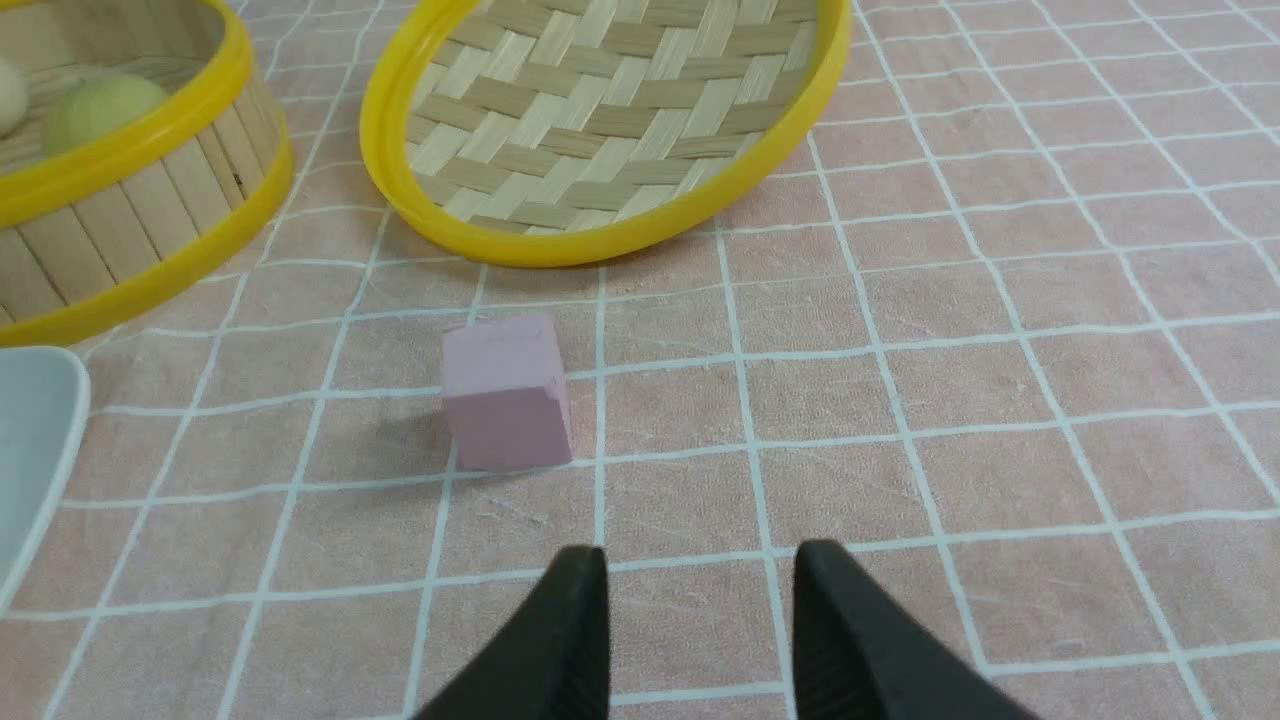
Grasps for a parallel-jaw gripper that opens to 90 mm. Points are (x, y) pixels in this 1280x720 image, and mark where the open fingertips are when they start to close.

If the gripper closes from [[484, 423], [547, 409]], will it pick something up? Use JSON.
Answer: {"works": false, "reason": "too_narrow"}

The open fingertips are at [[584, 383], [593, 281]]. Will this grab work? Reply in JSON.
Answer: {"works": false, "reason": "finger_hits_object"}

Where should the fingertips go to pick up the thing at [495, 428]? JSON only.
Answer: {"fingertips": [[427, 430], [603, 402]]}

